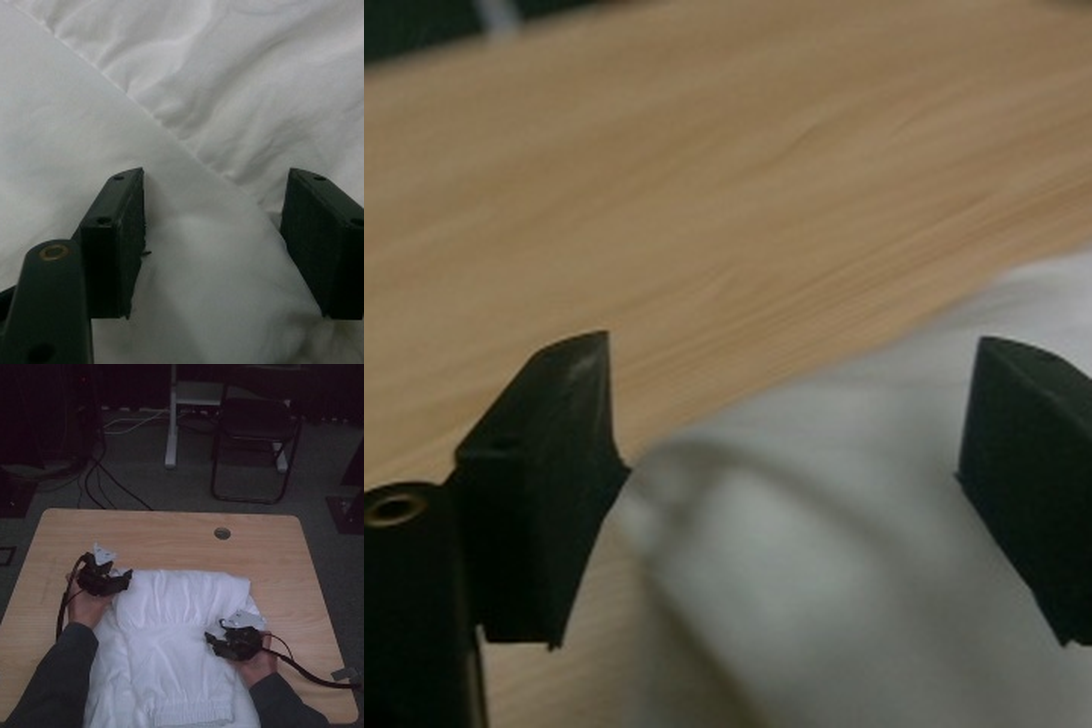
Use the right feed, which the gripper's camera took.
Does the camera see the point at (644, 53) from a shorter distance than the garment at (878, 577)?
No
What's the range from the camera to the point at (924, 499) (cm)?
Roughly 18.2 cm
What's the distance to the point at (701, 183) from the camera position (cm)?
Roughly 26.0 cm
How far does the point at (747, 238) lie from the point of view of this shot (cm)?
Roughly 24.2 cm
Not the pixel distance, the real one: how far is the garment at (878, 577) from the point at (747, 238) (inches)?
Roughly 5.1 in
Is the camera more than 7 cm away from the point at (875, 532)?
Yes
